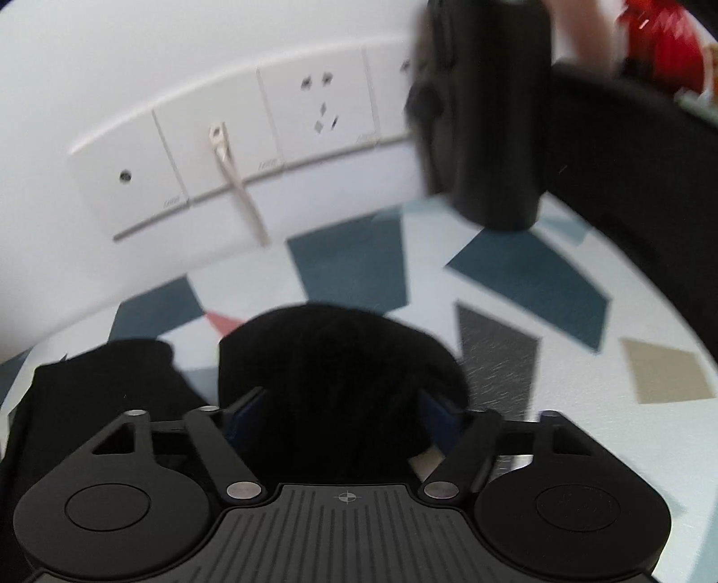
**Depth reading at pixel (380, 149)? No need to be exact.**
Around 0.28m

**What's the camera depth reading for pixel (464, 185)? No need to be exact.**
Around 0.26m

**Range to pixel (269, 33)? No need to be exact.**
Around 0.19m

**Depth estimate for pixel (539, 300), please. No need to be exact.**
Around 0.20m

**Estimate how far from the lens pixel (174, 380) is. No need to be exact.**
Around 0.18m

**distance from camera to pixel (499, 71)? No need to be exact.**
Around 0.17m

**depth of pixel (92, 245)
No need to be exact.**
Around 0.25m

